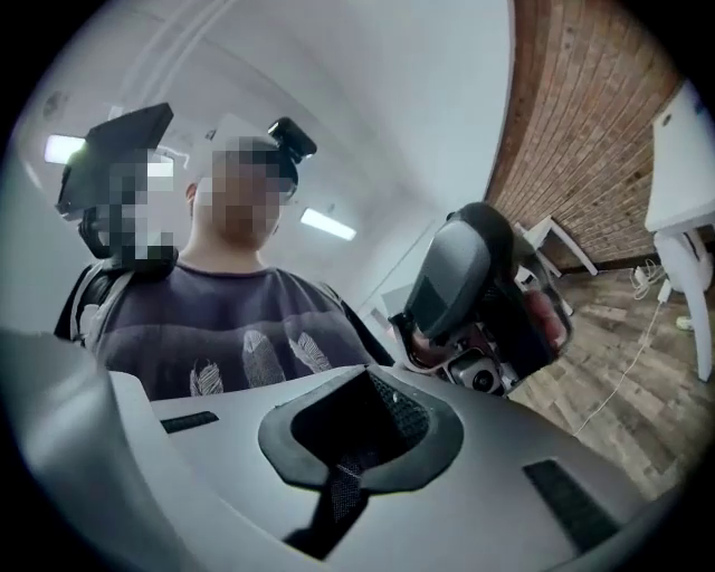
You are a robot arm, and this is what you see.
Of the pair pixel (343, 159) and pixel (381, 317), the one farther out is pixel (381, 317).
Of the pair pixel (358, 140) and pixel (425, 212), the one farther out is pixel (425, 212).
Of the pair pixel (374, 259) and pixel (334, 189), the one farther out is pixel (374, 259).
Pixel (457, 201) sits 7.3 ft from the camera.
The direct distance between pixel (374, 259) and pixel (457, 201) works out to 6.9 ft.
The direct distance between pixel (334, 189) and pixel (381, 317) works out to 9.2 ft.
